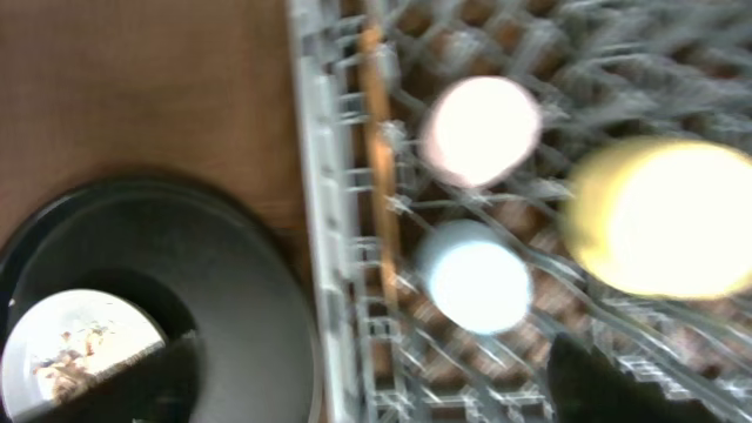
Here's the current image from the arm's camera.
Input: Which direction and how far sideways to align the fingertips with the pink cup at 482,127? I need it in cm. Leave out the unit. Use signs: + is right.
Output: +6.7
Input: Determine if the end effector, advanced 30cm along its pointing direction, would still be short of the pink cup at 482,127. Write 1 for yes and 0 for no.
Output: 0
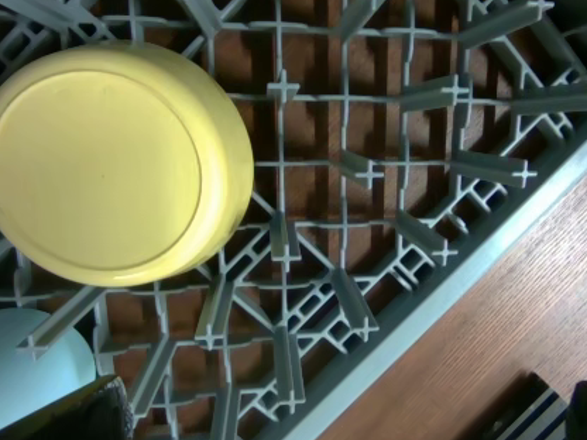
Input: Which direction and how far sideways to align the fingertips with the yellow bowl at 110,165? I need it in cm. Leave out the unit. Count right as positive.
Output: -9.7
Input: Determine if the end effector, advanced 9cm along its pointing direction, would still be short of the rack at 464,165. Write 1 for yes and 0 for no.
Output: 1
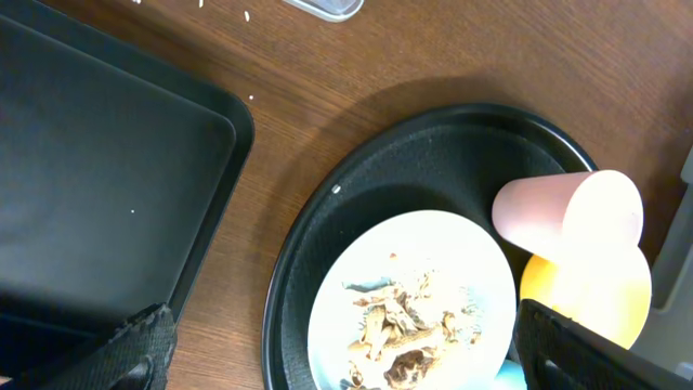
Input: Which direction and how far sideways to align the fingertips with the shallow black tray at 97,185? I need it in cm. Leave out the unit. Use signs: + is right.
Output: -16.0
Input: Determine if the end effector, advanced 20cm along its pointing direction, would still be short of the shallow black tray at 97,185. Write 1 for yes and 0 for no.
Output: 0
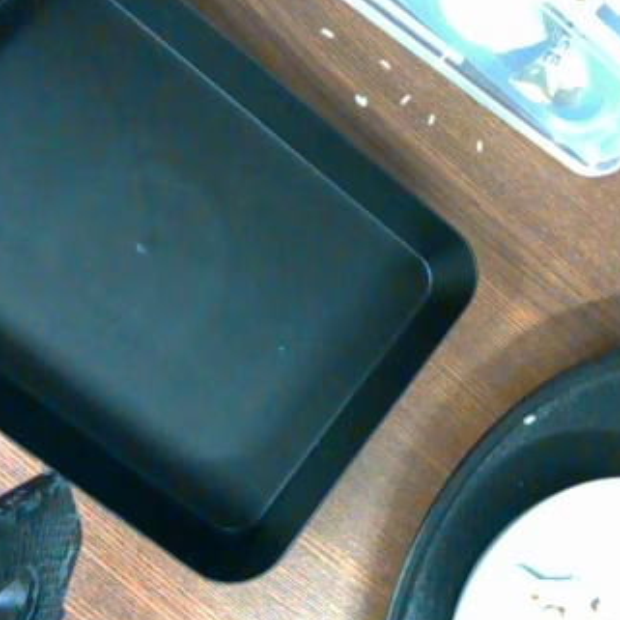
Input: Which direction and how far sideways to align the fingertips with the shallow black tray at 134,240? I need it in cm. Leave out the unit. Count right as positive.
Output: -12.2
Input: Determine if the end effector, advanced 39cm along its pointing direction, would still be short of the shallow black tray at 134,240. Write 1 for yes and 0 for no.
Output: 0
